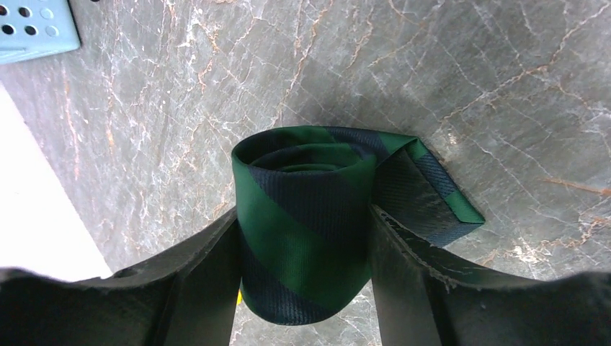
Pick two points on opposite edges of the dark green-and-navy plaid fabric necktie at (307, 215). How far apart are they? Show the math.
Real size ≈ 9.2 cm
Endpoints: (242, 255), (423, 145)
Size in the image = √((423 - 242)² + (255 - 145)²) = 212 px
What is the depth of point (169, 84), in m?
0.246
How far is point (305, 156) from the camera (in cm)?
14.4
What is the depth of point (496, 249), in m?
0.139
